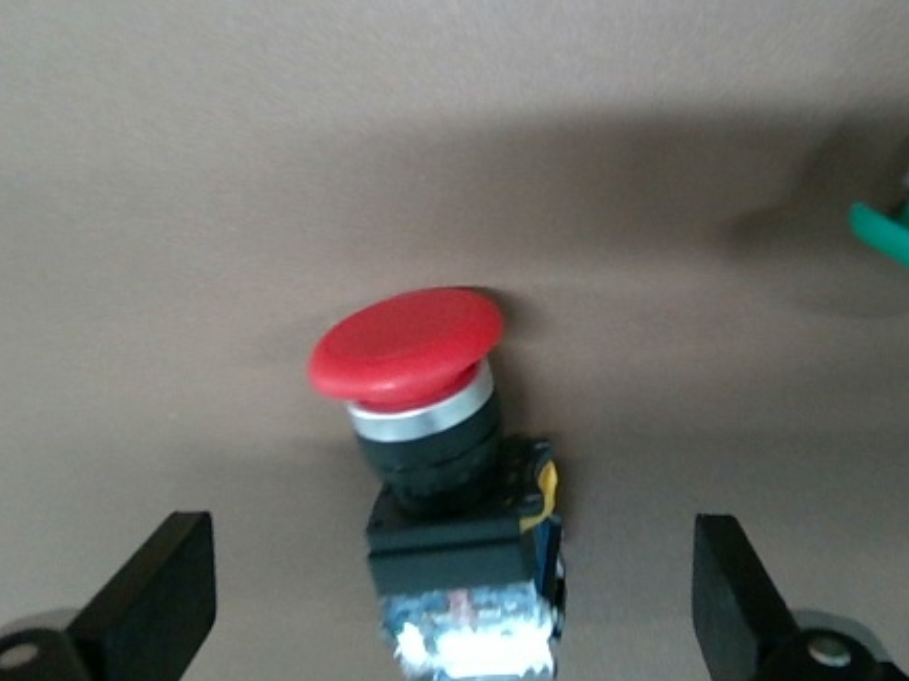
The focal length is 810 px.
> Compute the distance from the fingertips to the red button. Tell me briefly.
Estimated at 4.0 cm.
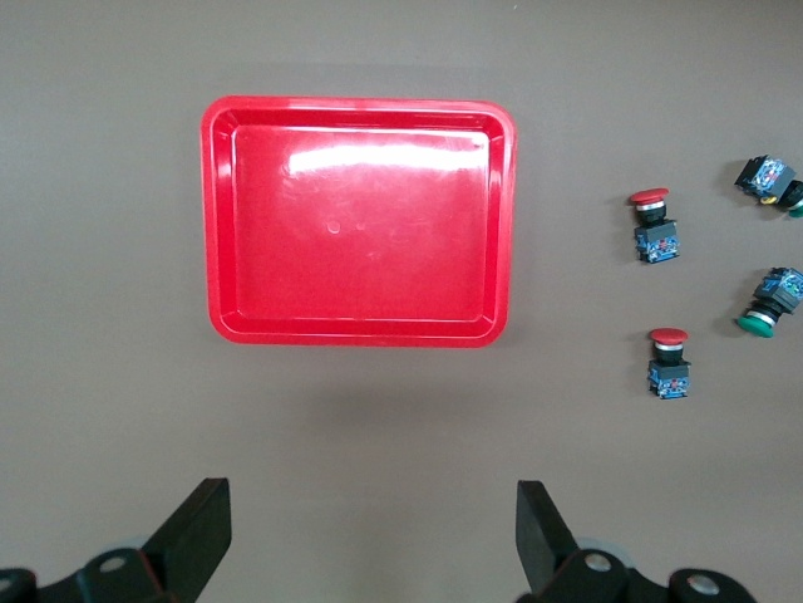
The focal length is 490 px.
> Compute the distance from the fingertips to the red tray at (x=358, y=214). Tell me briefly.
Estimated at 41.7 cm.
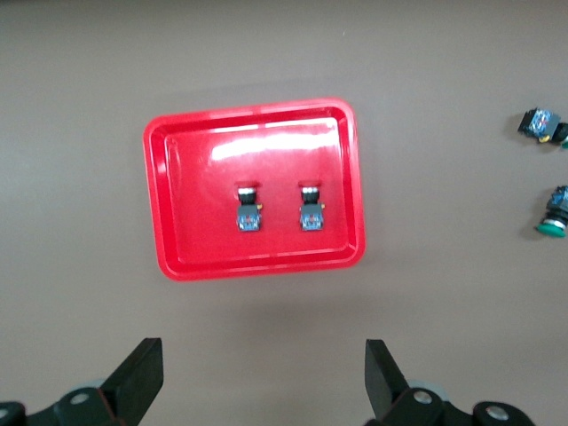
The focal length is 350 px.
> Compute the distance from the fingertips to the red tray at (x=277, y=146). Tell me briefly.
Estimated at 42.7 cm.
